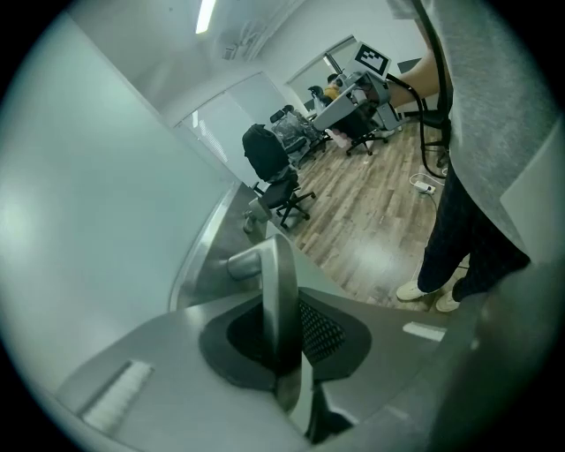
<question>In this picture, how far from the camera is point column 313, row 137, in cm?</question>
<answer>222.7 centimetres</answer>
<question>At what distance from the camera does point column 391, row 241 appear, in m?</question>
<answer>0.807 metres</answer>
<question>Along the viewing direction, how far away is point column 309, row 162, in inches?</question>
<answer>95.4 inches</answer>
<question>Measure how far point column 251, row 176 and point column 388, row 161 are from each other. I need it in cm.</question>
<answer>239.6 centimetres</answer>
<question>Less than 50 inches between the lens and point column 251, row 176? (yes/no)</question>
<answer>No</answer>
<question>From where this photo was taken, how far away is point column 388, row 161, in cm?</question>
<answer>121.4 centimetres</answer>
